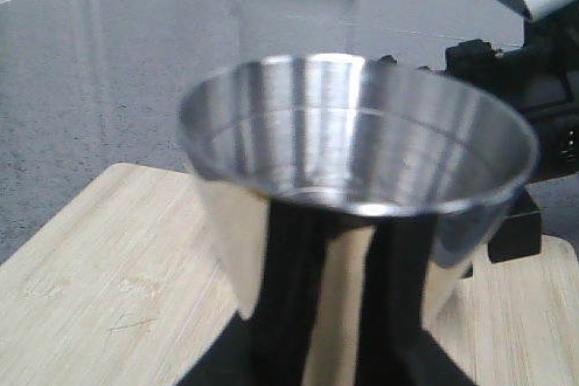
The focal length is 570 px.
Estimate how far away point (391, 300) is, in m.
0.068
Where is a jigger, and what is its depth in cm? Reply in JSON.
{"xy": [356, 176], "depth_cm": 9.9}
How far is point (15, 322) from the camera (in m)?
0.243
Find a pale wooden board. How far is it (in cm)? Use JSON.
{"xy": [110, 302], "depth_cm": 25.7}
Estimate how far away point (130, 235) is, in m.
0.298
